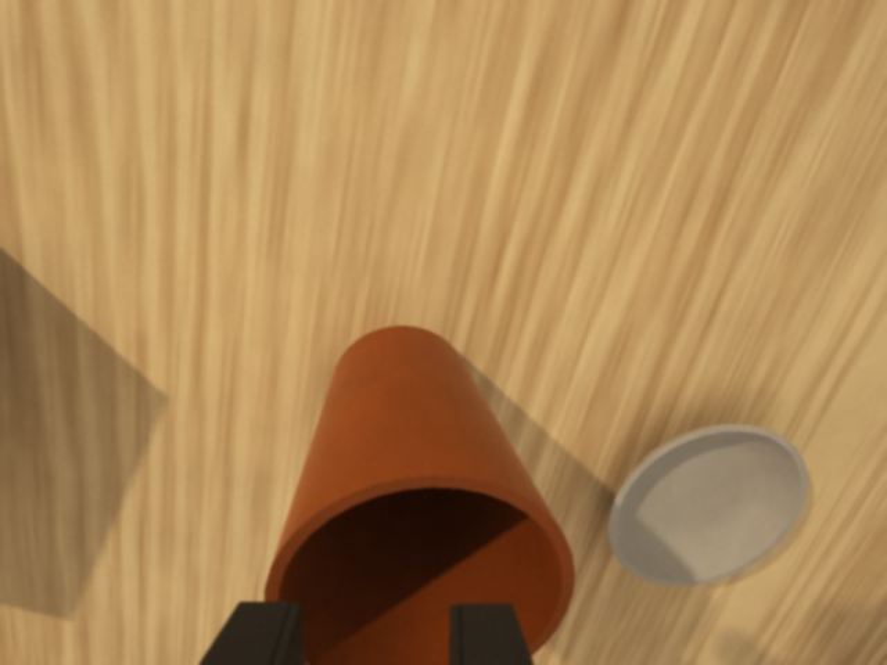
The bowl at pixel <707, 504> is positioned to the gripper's right.
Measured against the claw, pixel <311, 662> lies left.
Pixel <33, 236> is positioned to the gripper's left.
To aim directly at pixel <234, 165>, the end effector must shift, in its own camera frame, up.
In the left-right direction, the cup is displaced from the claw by 1 millimetre to the right.
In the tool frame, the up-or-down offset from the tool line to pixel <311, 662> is 42 millimetres down.
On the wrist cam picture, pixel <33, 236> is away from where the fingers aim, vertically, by 45 millimetres up.
